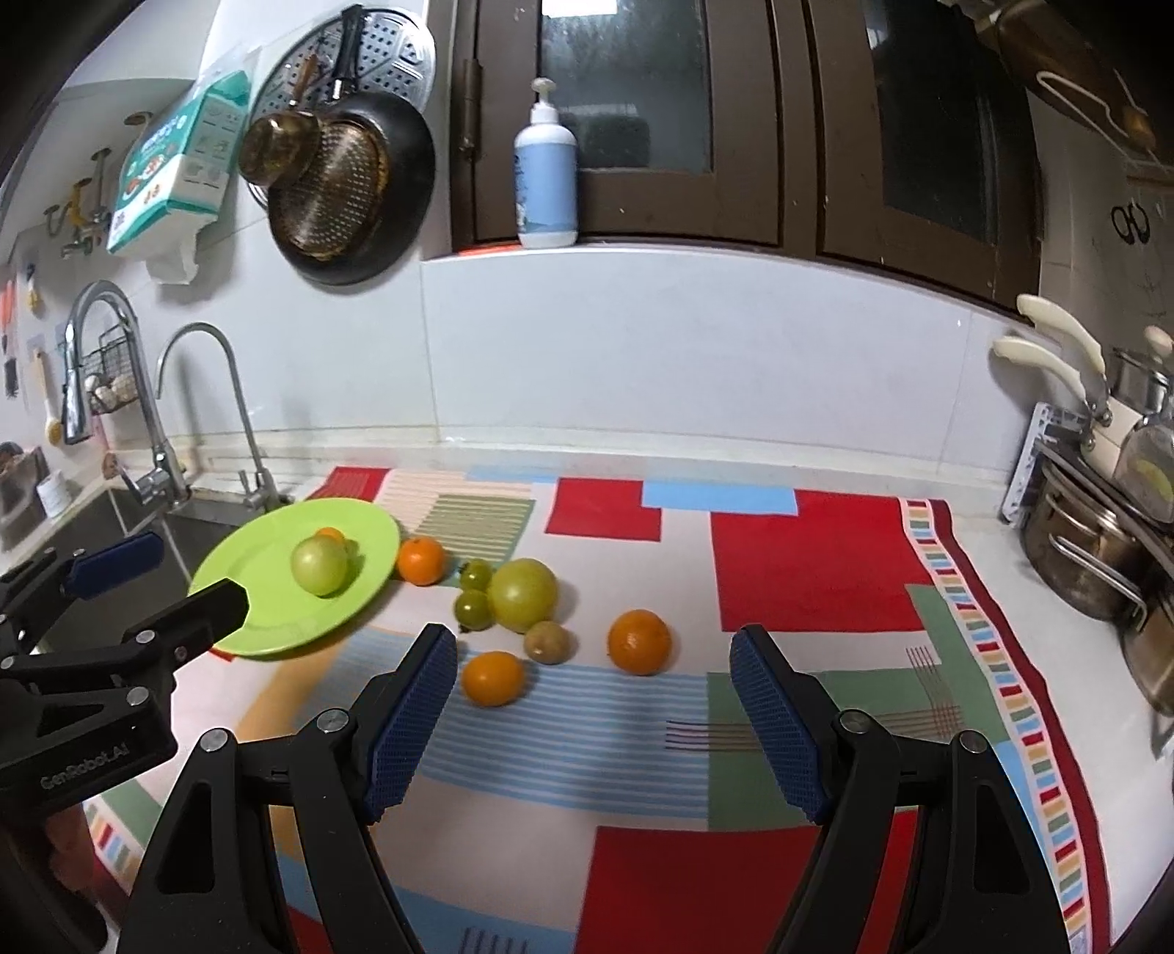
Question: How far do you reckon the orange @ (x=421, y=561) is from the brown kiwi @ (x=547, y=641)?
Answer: About 13.0 centimeters

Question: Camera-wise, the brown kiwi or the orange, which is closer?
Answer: The brown kiwi

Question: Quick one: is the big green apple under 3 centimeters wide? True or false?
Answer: False

